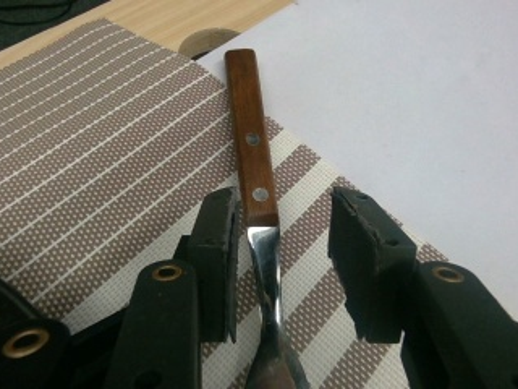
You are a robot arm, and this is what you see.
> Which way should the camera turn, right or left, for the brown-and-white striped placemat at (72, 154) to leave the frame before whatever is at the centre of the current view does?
right
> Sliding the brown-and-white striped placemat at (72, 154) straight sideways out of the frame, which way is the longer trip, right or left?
right
